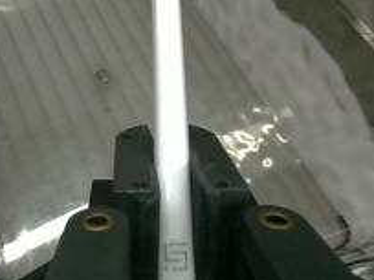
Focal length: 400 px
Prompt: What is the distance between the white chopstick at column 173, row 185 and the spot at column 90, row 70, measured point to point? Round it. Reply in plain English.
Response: The distance of the white chopstick at column 173, row 185 from the spot at column 90, row 70 is about 14 centimetres.

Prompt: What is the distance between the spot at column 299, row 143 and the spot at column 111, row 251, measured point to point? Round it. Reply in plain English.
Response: The distance of the spot at column 299, row 143 from the spot at column 111, row 251 is about 16 centimetres.

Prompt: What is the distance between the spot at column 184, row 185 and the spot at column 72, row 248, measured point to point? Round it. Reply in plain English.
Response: The distance of the spot at column 184, row 185 from the spot at column 72, row 248 is about 3 centimetres.

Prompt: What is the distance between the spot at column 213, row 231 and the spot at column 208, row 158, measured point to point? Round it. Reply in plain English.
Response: The distance of the spot at column 213, row 231 from the spot at column 208, row 158 is about 2 centimetres.

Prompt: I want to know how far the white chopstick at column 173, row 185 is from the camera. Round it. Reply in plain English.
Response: The distance between the lens and the white chopstick at column 173, row 185 is 9 centimetres.

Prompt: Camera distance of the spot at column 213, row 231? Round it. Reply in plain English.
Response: In camera coordinates, the spot at column 213, row 231 has a depth of 8 centimetres.

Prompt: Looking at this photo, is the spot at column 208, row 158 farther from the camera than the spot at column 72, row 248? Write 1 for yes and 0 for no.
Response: 1

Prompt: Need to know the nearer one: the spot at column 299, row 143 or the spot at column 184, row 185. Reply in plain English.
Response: Of the two, the spot at column 299, row 143 and the spot at column 184, row 185, the one nearest the camera is the spot at column 184, row 185.

